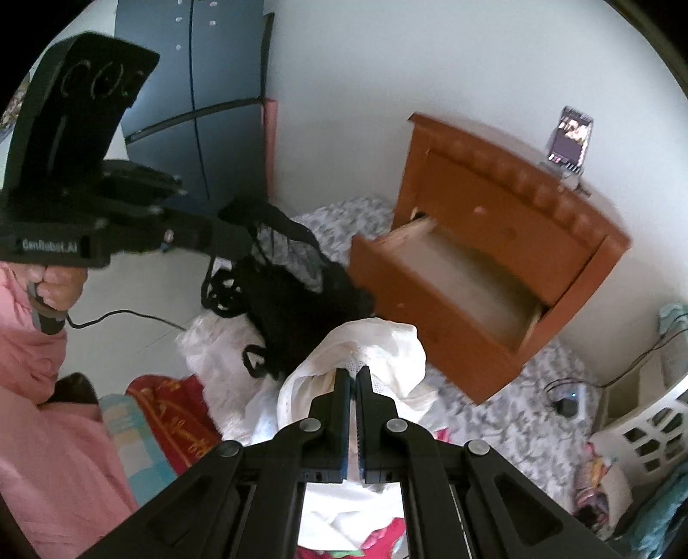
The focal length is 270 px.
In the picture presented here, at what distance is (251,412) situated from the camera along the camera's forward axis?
0.20m

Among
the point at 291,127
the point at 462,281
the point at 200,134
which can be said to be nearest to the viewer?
the point at 462,281

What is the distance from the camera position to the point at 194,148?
1116 mm

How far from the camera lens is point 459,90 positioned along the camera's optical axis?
0.59m

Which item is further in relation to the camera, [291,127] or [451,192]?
[291,127]

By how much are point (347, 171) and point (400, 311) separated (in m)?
0.99

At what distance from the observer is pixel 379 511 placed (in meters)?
0.22

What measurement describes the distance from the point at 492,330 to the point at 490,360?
152 millimetres

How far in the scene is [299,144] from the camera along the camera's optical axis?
1364mm

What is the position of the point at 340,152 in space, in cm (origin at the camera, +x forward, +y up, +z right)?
(117.0, 75.0, -4.1)

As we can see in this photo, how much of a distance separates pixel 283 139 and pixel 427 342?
1605 mm

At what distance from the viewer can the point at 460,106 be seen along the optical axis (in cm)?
63.3

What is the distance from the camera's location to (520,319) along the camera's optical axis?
0.52m

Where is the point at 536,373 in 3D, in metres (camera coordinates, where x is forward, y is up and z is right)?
(0.615, -0.207, 0.551)

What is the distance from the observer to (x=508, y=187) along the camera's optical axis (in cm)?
38.2

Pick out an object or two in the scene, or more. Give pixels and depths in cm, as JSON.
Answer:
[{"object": "red cloth", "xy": [172, 413], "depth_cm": 25.0}]

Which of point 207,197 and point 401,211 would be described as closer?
point 401,211

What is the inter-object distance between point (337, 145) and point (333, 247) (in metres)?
0.66
